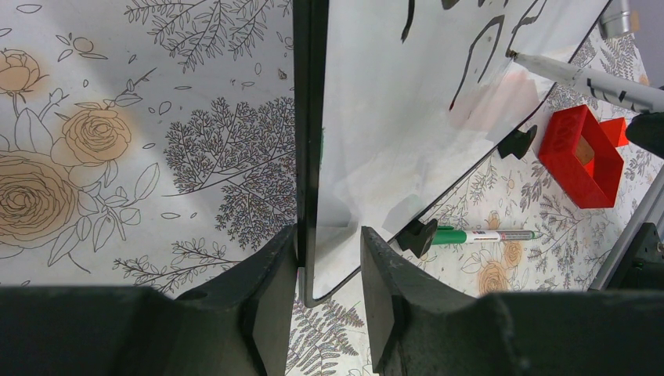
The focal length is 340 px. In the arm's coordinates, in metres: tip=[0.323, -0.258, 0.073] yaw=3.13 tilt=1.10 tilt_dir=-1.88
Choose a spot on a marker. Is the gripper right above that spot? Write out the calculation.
Marker: at (448, 235)
Where the gripper would land: (328, 233)
Error right in the picture ≈ 0.135 m
Error up in the picture ≈ 0.001 m
Picture right, in the arm's axes = (cos(yaw), sin(yaw)) = (cos(3.13), sin(3.13)) = (-1.000, 0.012)
Picture up, in the arm's axes = (-sin(yaw), cos(yaw)) = (-0.012, -1.000)
Move = error right * picture right + error up * picture up = 0.135 * (-1.000, 0.012) + 0.001 * (-0.012, -1.000) = (-0.135, 0.001) m
Target = tip + move = (0.323, -0.258) + (-0.135, 0.001) = (0.188, -0.257) m
Distance to move = sqrt((-0.135)^2 + 0.001^2) = 0.135 m
Lined up (within 0.02 m)? 0.135 >= 0.02, so no
